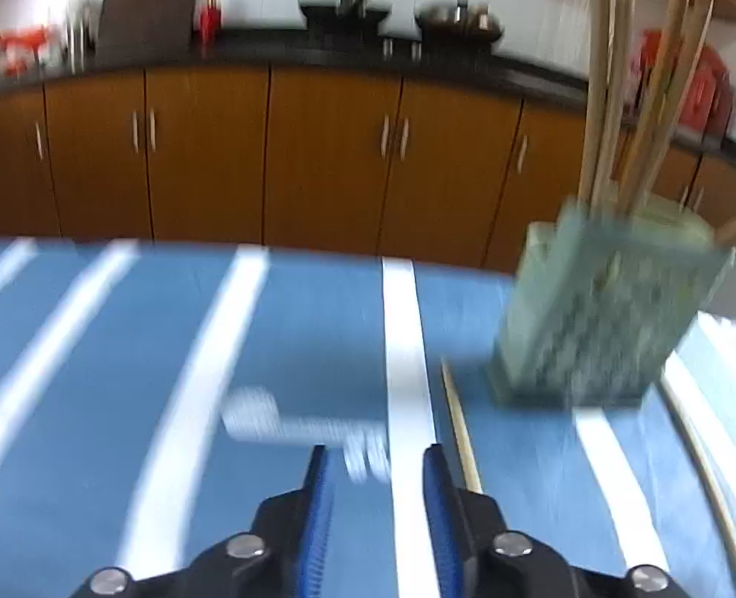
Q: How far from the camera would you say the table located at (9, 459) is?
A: 19.7cm or so.
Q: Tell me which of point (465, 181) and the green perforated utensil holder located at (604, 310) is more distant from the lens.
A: That's point (465, 181).
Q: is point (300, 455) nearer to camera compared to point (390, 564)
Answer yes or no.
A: No
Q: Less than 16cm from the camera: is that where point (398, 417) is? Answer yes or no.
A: No
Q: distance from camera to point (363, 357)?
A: Roughly 32.0cm from the viewpoint.
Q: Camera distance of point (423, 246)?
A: Its depth is about 154.8cm.
